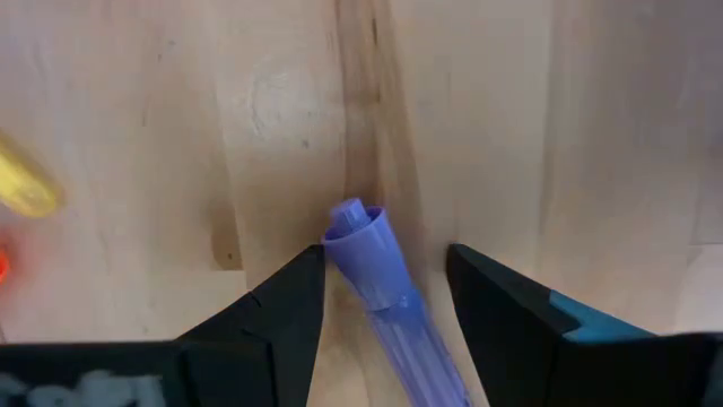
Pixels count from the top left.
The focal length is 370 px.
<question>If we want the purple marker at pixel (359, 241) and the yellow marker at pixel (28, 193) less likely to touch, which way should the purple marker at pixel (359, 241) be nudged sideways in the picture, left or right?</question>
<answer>right</answer>
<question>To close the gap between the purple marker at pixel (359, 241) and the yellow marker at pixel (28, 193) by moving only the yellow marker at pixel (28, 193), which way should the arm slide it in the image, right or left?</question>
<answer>right</answer>
